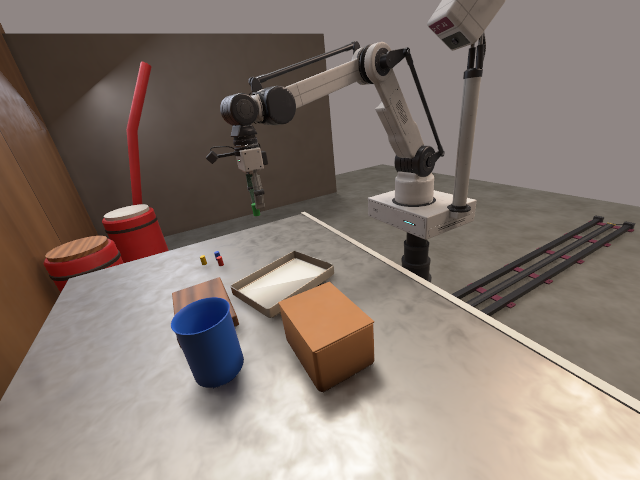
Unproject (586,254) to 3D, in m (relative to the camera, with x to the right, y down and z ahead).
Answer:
(2.124, 0.116, 2.260)

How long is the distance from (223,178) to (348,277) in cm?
334.8

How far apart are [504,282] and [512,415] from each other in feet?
6.11

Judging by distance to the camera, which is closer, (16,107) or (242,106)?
(242,106)

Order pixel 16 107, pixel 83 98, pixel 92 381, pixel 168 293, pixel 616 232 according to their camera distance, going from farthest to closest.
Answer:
pixel 83 98 > pixel 616 232 > pixel 16 107 > pixel 168 293 > pixel 92 381

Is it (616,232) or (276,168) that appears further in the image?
(276,168)

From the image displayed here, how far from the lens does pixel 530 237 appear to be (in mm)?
2661

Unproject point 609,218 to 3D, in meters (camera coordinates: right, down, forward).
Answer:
(2.898, -0.215, 2.839)

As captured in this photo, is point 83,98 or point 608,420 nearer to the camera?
point 608,420

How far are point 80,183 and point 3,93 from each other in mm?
1069

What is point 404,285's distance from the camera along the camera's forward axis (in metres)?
0.85

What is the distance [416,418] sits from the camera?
1.631 ft

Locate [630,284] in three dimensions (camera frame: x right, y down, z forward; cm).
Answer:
(211.3, 30.3, 192.9)

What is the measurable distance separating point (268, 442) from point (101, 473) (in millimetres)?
278

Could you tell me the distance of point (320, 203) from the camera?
4.28 meters

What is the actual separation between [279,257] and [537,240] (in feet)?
8.59

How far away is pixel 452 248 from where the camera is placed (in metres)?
2.63

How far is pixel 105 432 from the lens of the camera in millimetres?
535

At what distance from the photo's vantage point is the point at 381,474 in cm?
42.8

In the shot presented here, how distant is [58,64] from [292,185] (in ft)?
9.12

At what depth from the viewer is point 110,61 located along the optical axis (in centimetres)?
291.5

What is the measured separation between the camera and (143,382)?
0.63 meters

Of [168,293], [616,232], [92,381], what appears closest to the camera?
[92,381]
